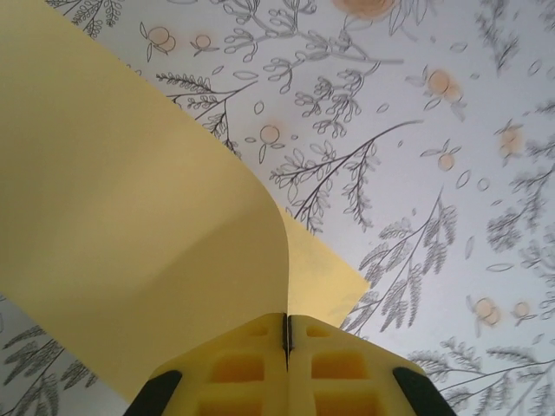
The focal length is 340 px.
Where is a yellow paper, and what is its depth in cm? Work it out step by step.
Pixel: (143, 242)
Endpoints: (35, 318), (200, 126)
Span in the image = sqrt((200 - 35)^2 + (318 - 126)^2) = 253 px
True span: about 10.3 cm
Distance = focal length * true span / span in the image = 340 * 10.3 / 253 = 13.8 cm
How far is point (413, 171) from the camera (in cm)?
16.6
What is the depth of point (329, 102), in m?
0.165
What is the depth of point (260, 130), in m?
0.158
